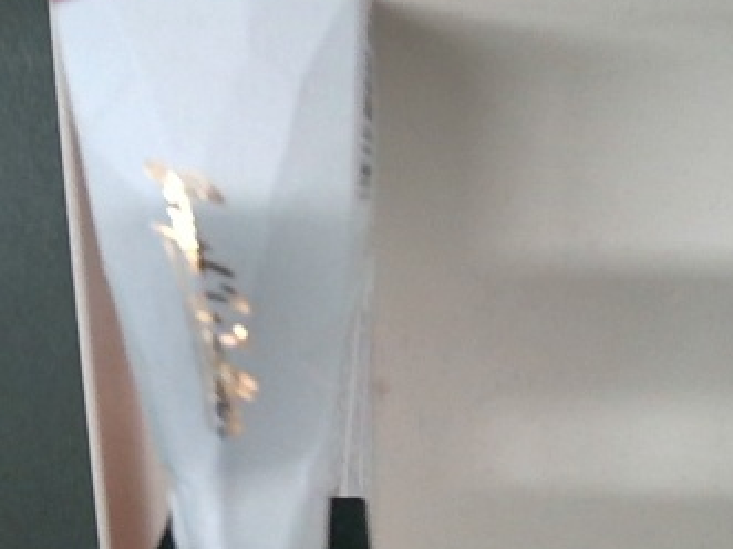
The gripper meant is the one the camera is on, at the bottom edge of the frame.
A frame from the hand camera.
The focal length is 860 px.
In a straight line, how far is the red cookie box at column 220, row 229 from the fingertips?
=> approx. 92 millimetres
